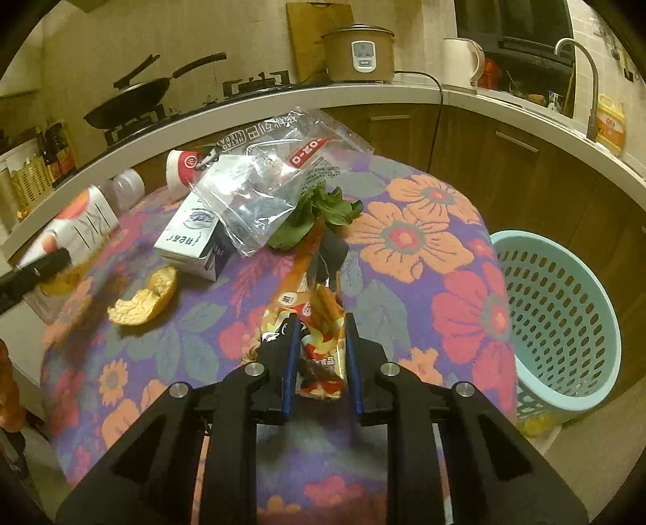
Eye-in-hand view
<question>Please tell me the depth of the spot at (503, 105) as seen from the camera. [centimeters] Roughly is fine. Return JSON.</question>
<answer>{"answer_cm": 44}</answer>
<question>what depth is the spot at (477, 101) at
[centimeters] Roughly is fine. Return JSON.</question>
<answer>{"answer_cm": 50}</answer>
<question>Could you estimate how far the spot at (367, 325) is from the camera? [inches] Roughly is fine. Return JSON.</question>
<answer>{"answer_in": 6}</answer>
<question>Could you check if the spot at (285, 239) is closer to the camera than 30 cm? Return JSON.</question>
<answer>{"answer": true}</answer>
